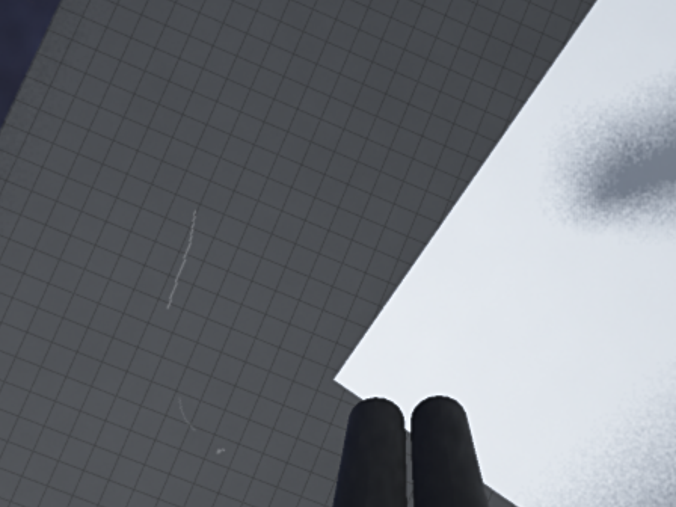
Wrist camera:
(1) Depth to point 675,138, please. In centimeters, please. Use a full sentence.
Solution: From where the picture was taken, point 675,138 is about 31.8 cm away.
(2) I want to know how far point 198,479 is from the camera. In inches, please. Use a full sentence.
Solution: Relative to the camera, point 198,479 sits at a depth of 12.0 in.
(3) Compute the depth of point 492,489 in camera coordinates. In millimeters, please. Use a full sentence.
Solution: Point 492,489 sits 307 mm from the camera.
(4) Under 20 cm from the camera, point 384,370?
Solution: no
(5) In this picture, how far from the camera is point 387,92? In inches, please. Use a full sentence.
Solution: The distance from the camera to point 387,92 is 12.6 in.
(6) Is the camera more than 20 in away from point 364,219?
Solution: no
